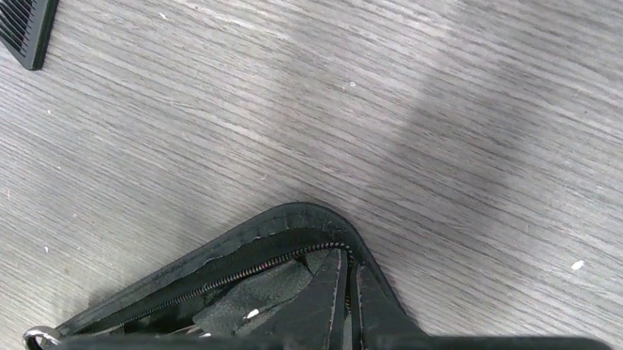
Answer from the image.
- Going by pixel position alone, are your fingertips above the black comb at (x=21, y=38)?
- No.
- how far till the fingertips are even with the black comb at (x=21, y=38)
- Something like 8.0 cm.
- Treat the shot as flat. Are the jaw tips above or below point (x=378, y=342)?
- In the shot, the jaw tips are above point (x=378, y=342).
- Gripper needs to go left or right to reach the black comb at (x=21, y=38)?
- The black comb at (x=21, y=38)? left.
